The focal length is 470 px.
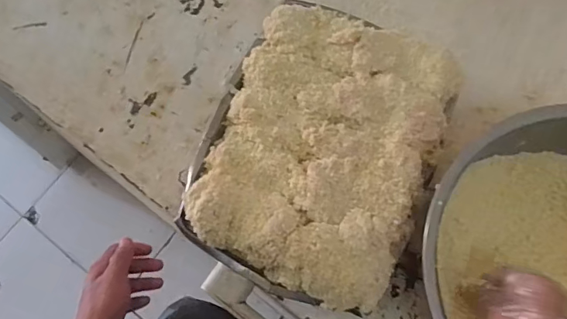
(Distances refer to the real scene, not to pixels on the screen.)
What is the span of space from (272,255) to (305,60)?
265 millimetres

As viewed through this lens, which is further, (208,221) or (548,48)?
(548,48)

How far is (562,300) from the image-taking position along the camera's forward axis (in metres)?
0.49

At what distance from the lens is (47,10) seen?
2.245 feet

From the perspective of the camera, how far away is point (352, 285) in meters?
0.57

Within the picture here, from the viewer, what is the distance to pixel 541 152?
65.8cm

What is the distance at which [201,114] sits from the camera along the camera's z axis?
0.67m

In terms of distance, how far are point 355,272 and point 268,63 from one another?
291 mm

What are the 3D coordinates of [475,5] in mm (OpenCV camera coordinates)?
(297, -240, 756)

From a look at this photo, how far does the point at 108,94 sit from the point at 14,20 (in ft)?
0.63

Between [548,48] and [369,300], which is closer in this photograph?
[369,300]

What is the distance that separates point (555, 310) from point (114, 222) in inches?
49.04

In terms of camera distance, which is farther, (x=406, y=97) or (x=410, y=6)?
(x=410, y=6)

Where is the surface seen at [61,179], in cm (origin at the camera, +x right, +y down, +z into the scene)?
(-69.9, 6.3, 144.2)

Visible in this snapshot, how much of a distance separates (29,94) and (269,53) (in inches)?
13.79

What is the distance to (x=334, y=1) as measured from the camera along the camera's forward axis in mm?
726

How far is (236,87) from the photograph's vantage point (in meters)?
0.65

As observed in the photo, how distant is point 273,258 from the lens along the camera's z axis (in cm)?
56.7

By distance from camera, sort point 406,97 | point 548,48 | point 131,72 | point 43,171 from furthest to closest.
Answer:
point 43,171
point 548,48
point 131,72
point 406,97

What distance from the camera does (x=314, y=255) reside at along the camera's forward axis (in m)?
0.56

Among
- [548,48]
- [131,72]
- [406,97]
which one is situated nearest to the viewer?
[406,97]

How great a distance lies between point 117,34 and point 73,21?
71 millimetres

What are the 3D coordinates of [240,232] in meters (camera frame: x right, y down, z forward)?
(-0.052, 0.087, 0.566)
